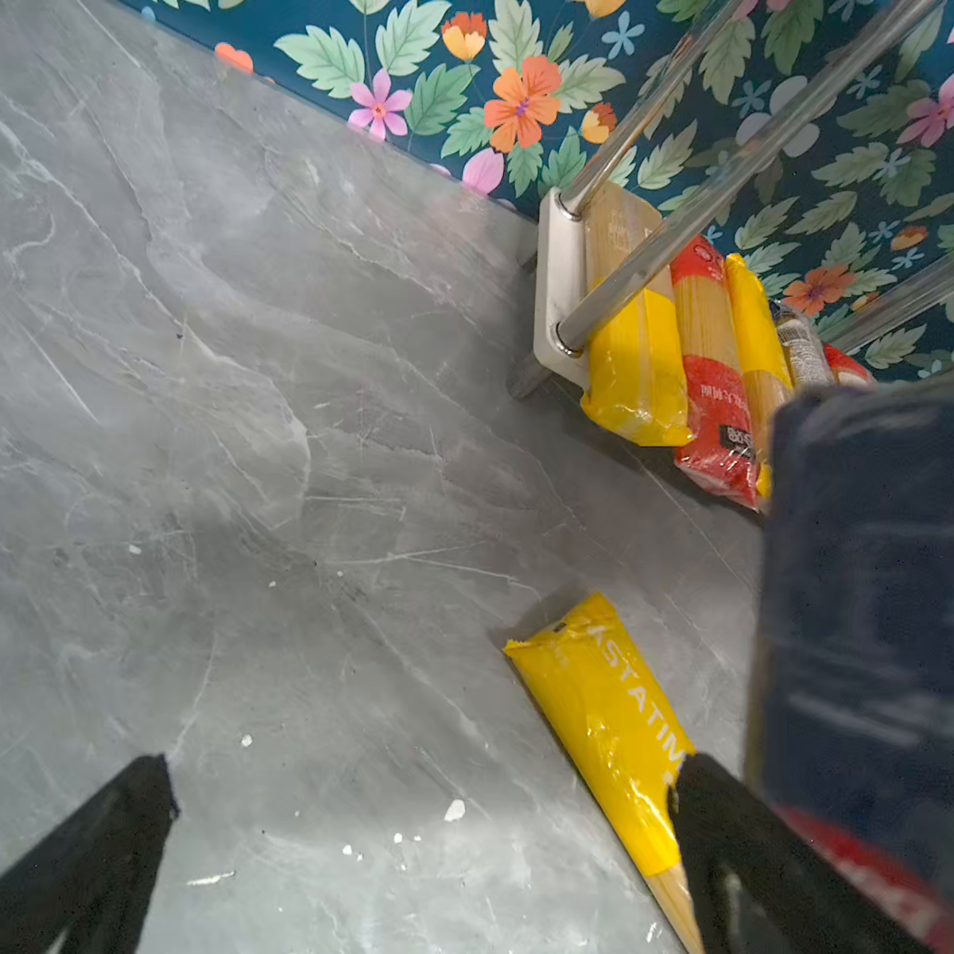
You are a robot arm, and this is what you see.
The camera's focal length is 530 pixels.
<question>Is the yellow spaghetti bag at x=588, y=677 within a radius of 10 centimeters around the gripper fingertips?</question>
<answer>No.</answer>
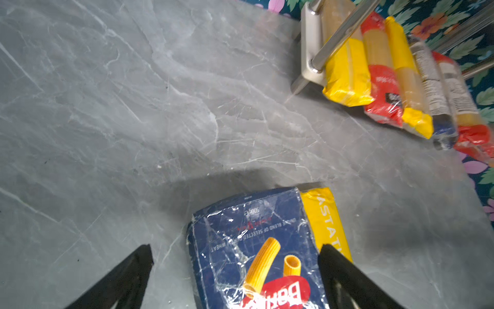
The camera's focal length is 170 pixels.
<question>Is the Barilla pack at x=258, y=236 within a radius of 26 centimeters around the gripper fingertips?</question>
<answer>Yes.</answer>
